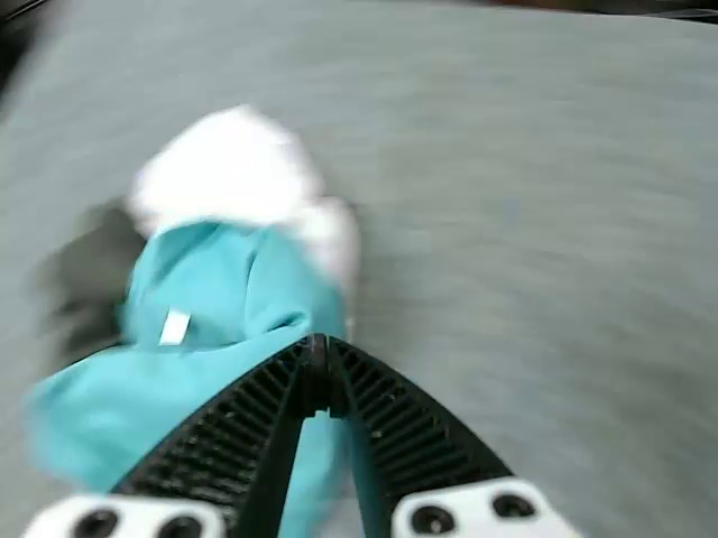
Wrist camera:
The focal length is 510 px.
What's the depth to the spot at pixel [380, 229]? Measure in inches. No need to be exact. 15
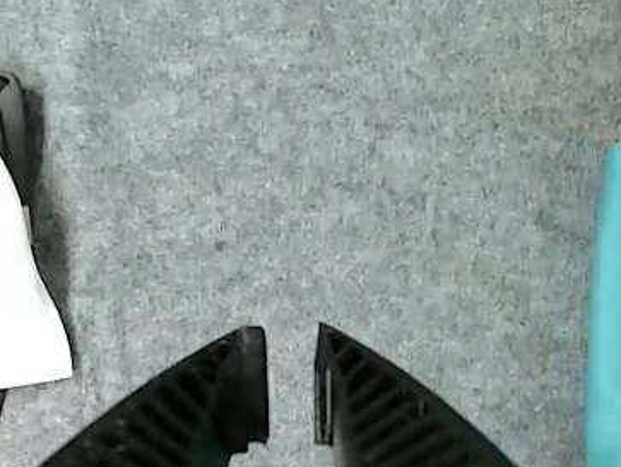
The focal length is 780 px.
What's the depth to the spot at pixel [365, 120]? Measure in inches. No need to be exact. 11
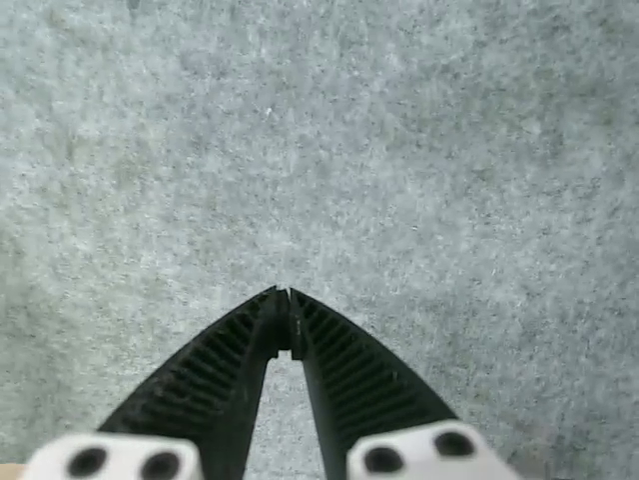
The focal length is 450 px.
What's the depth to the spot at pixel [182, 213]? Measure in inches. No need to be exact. 8
